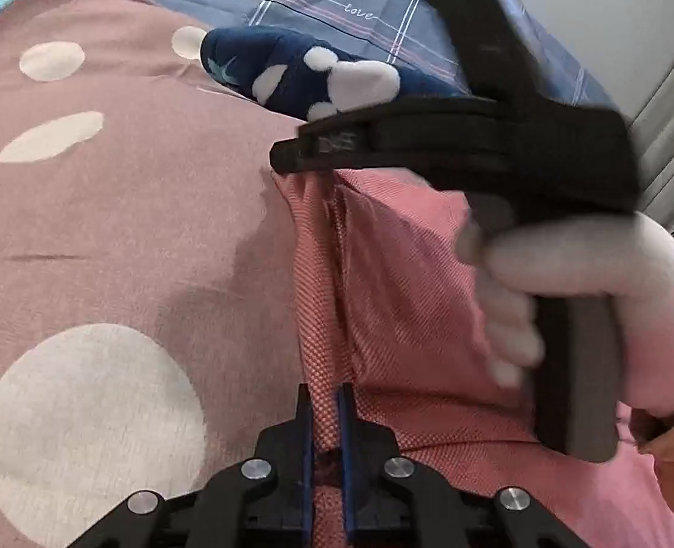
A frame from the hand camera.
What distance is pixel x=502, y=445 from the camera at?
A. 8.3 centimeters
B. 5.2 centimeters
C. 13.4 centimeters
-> C.
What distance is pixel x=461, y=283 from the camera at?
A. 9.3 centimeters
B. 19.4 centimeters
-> B.
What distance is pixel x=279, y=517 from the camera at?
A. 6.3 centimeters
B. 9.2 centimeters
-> A.
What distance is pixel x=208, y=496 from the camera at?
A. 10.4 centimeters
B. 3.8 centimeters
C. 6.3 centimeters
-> C.
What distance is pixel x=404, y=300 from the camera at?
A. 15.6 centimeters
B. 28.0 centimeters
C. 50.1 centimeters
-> A.
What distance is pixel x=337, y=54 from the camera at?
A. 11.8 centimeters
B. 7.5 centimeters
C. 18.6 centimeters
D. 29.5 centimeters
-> D.
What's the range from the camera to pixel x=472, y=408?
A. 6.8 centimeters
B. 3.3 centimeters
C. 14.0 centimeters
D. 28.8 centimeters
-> C.
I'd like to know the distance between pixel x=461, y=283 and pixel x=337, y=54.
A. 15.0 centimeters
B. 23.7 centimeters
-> B.
